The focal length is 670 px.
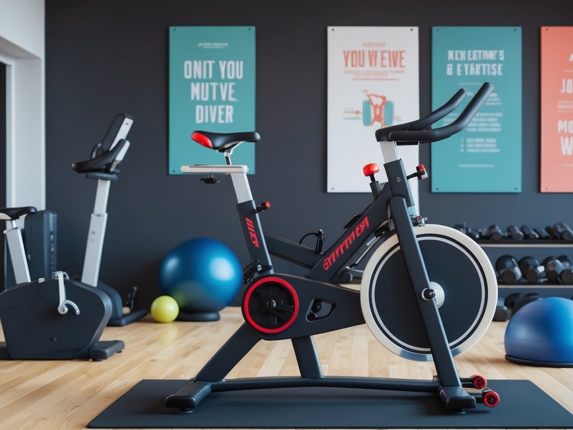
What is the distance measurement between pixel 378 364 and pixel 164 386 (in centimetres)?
112

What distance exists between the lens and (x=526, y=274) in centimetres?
475

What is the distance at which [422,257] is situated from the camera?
246 centimetres

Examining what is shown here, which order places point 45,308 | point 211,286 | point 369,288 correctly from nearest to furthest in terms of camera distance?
point 369,288 → point 45,308 → point 211,286

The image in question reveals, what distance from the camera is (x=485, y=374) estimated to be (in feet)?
10.3

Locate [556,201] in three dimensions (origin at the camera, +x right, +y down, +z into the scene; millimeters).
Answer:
(2204, -111, 5427)

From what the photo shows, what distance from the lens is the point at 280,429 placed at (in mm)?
2278

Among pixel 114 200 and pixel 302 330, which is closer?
pixel 302 330

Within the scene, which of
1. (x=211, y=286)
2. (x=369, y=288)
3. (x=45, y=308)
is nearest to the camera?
(x=369, y=288)

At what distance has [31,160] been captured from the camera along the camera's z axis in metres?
5.60

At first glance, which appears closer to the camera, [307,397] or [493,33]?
[307,397]

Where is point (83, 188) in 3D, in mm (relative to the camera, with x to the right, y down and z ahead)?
(-1692, -224, 5686)

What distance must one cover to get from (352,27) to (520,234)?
2.13 metres

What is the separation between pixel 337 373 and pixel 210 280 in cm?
184

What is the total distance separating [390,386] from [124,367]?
1446 mm

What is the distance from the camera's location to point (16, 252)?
3576mm

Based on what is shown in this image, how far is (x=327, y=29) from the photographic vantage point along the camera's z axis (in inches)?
217

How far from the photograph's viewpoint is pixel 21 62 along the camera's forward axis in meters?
5.61

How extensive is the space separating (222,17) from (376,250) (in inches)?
145

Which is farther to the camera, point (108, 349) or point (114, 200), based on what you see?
point (114, 200)

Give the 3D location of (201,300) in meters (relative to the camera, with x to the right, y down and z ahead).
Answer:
(-0.61, 0.62, 4.90)

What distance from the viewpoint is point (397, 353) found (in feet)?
8.09

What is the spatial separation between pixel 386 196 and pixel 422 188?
309 centimetres
